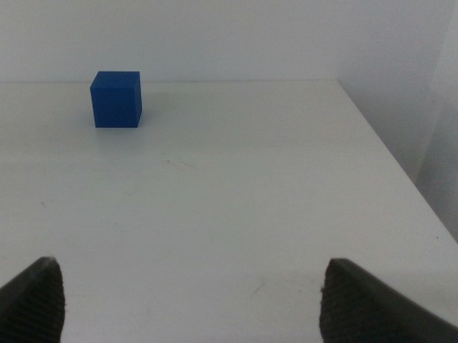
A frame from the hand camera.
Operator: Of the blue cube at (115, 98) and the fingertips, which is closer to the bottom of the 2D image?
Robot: The fingertips
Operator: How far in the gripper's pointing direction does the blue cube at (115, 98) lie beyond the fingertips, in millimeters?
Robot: Approx. 396mm
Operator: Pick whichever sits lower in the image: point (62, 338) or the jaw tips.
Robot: Point (62, 338)
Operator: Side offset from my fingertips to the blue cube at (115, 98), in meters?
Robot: Left: 0.072m
